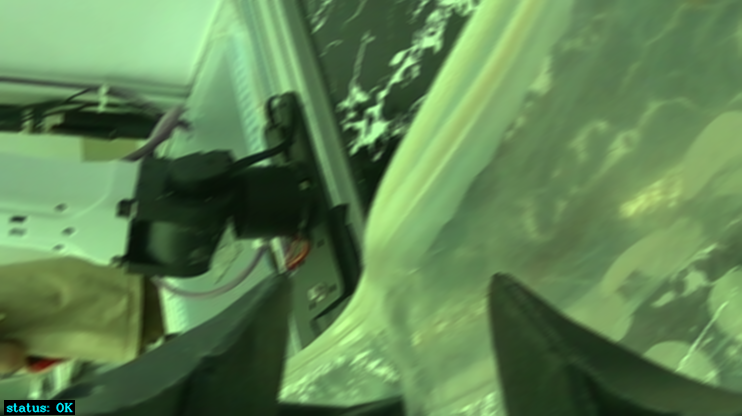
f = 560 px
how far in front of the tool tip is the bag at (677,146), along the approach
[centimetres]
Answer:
Roughly 8.9 centimeters.
